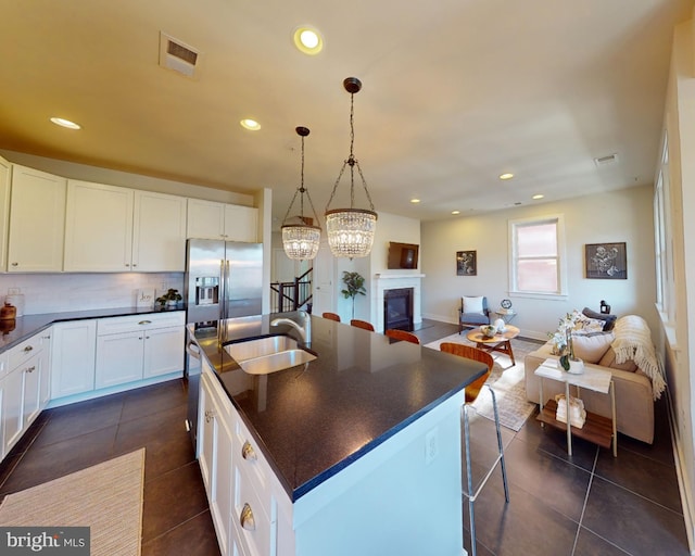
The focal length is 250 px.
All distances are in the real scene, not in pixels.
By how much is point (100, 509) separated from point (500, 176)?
4987 millimetres

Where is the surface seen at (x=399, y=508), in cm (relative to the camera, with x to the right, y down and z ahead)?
(19, 84, 93)

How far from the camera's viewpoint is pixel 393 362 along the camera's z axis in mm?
1438

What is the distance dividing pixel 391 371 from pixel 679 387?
2.11 m

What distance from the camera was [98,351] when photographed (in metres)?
2.75

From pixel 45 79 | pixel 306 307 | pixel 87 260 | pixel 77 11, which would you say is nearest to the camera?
pixel 77 11

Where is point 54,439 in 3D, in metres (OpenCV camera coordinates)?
(-2.46, 1.35, 2.13)

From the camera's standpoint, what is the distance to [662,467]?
71.3 inches

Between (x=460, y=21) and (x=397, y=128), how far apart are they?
1.00 m

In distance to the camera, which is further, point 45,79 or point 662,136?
point 662,136

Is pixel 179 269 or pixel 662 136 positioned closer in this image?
pixel 662 136

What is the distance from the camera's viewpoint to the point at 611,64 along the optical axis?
1629 millimetres

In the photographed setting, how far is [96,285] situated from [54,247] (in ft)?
2.09

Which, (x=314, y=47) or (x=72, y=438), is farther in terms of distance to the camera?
(x=72, y=438)

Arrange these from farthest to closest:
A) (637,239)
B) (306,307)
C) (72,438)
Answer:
(306,307) → (637,239) → (72,438)

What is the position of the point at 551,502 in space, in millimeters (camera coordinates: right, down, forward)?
(1264, 1392, 1579)

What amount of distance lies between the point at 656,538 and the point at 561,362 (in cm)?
106

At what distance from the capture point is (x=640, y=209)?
4.04 m

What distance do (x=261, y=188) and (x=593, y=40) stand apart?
3717mm

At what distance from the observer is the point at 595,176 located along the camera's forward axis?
3.58 meters

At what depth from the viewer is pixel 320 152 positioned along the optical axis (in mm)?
2783

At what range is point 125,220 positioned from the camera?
10.1ft

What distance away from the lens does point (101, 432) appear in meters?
2.23
